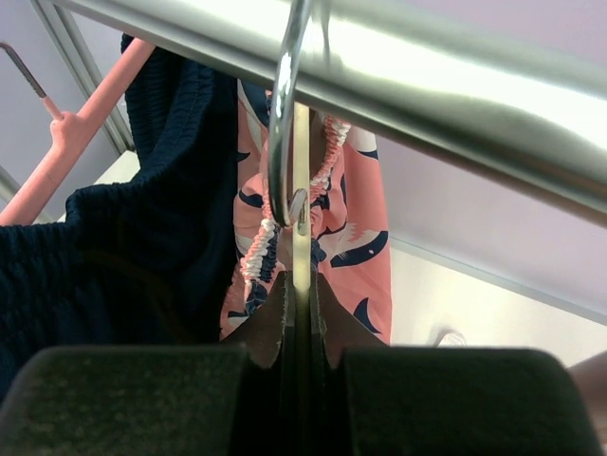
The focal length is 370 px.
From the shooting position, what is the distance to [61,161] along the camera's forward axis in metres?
0.155

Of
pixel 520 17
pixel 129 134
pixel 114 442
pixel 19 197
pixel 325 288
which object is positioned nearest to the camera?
pixel 114 442

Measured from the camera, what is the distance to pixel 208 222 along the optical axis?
0.265m

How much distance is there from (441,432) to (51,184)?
0.174m

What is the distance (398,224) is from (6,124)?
0.595 meters

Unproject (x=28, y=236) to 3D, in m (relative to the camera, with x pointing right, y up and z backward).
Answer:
(-0.104, -0.001, -0.137)

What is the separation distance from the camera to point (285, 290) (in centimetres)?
11.9

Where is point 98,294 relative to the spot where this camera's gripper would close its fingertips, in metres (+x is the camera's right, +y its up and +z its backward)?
(-0.095, -0.009, -0.022)

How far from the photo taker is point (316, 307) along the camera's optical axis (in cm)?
10.2

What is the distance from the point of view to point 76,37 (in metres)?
0.545

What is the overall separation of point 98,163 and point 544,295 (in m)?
0.797

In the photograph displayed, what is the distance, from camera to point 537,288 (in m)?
0.568

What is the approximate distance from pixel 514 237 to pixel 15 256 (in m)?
0.545

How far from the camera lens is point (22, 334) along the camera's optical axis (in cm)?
14.4

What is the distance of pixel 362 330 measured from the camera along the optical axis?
0.087 m

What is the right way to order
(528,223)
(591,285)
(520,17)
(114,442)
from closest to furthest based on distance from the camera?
(114,442) → (520,17) → (528,223) → (591,285)

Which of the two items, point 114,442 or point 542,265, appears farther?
point 542,265

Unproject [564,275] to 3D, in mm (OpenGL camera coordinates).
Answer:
(370, -62, -528)

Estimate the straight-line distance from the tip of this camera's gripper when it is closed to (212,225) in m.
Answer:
0.138

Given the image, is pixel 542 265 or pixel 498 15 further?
pixel 542 265

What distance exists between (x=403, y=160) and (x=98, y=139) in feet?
1.815

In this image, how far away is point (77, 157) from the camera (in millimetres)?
161

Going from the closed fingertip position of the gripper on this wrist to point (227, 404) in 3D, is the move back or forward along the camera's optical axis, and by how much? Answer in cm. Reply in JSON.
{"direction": "back", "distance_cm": 11.3}

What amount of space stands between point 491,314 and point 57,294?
0.545 m

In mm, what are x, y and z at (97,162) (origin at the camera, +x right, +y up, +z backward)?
(-392, 129, -687)

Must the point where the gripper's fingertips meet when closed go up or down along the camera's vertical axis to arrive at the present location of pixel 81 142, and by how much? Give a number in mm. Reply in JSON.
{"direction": "up", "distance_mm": 58}

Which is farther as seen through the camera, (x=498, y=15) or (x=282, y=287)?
(x=498, y=15)
